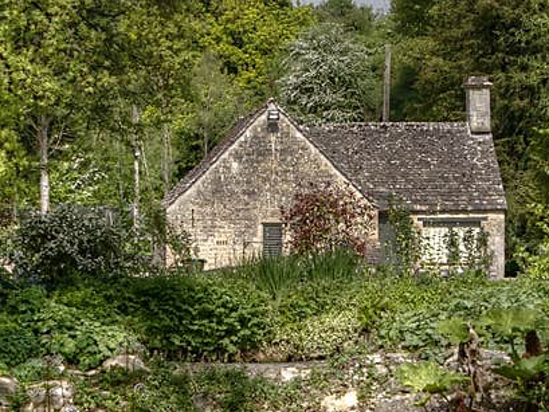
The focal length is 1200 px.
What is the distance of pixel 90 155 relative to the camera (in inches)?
1522

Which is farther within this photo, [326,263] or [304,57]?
[304,57]

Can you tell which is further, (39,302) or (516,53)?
(516,53)

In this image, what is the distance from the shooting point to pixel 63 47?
1550 cm

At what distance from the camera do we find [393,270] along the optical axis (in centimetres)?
1876

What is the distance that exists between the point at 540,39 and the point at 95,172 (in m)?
16.1

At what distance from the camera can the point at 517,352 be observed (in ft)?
50.1

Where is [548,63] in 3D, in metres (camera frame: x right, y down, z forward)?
(7.33, -3.79, 32.89)

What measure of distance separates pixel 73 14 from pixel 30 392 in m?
5.13

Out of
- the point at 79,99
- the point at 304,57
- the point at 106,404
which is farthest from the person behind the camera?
the point at 304,57

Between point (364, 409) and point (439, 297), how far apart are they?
3.08 m

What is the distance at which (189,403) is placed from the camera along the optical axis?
14310 millimetres

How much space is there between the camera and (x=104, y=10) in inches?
658

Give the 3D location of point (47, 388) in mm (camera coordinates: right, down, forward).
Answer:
(-2522, 2026, 13181)

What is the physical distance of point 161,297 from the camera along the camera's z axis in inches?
637

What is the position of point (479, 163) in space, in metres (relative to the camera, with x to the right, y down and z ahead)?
(5.71, -1.18, 33.93)

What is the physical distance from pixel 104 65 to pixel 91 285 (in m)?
3.06

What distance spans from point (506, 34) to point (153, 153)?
15.4 metres

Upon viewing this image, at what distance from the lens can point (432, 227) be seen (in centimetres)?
3303

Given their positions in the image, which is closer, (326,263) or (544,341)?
(544,341)

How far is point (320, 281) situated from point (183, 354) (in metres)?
2.71

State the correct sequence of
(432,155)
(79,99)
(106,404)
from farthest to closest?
(432,155) → (79,99) → (106,404)

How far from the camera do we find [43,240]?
17.6 m
